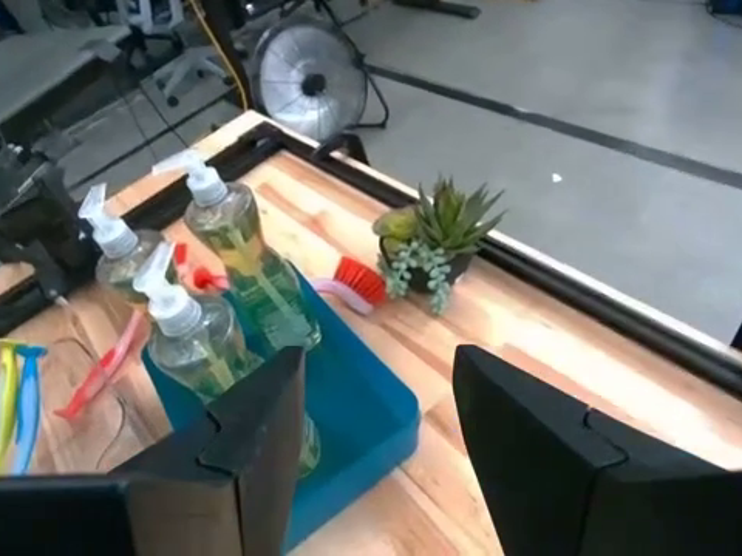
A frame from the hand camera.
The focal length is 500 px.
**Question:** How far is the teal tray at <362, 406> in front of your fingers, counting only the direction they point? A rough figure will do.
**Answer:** 31 cm

